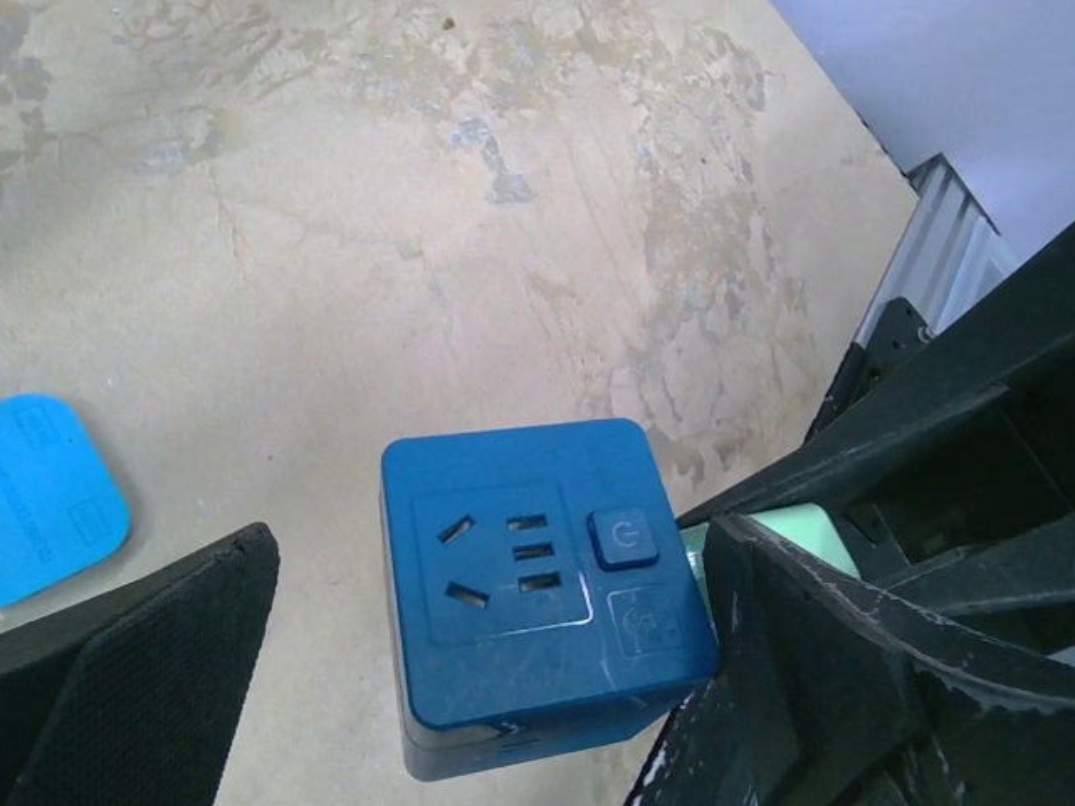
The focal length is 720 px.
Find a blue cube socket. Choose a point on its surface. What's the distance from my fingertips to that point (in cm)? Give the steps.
Where the fingertips would meet: at (501, 528), depth ≈ 14.8 cm
Blue cube socket: at (551, 630), depth ≈ 13.3 cm
Ahead = object depth − fingertip depth = 13.3 − 14.8 = -1.5 cm
Right of the fingertips ≈ 1.0 cm
Down from the fingertips ≈ 1.6 cm
Total distance = √(ahead² + right² + down²) = √((-1.5)² + 1.0² + 1.6²) = 2.4 cm
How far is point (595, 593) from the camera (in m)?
0.138
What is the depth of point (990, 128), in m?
0.620
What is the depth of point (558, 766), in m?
0.332
